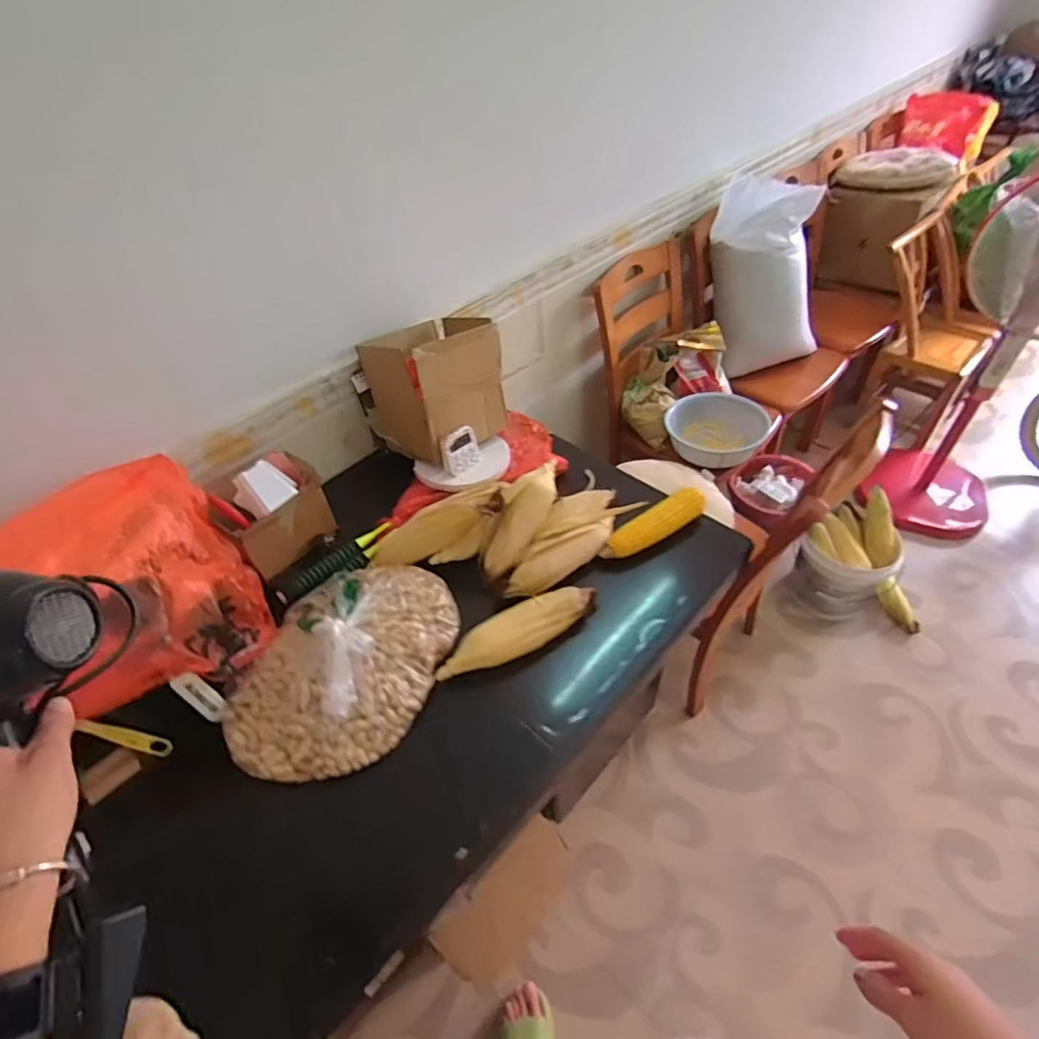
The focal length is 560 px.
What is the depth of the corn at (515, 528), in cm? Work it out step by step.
Edges: (548, 463), (494, 580)
Actual size ≈ 22.7 cm
Apparent size = sqrt((548 - 494)^2 + (580 - 463)^2) = 129 px
Distance from the camera = focal length * actual size / apparent size = 560 * 22.7 / 129 = 98.5 cm
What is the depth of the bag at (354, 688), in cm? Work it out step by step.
Edges: (426, 569), (266, 782)
Actual size ≈ 39.5 cm
Apparent size = sqrt((426 - 266)^2 + (782 - 569)^2) = 266 px
Distance from the camera = focal length * actual size / apparent size = 560 * 39.5 / 266 = 83.2 cm
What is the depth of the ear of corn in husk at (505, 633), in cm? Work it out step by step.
Edges: (435, 673), (595, 594)
Actual size ≈ 27.9 cm
Apparent size = sqrt((595 - 435)^2 + (673 - 594)^2) = 178 px
Distance from the camera = focal length * actual size / apparent size = 560 * 27.9 / 178 = 87.8 cm
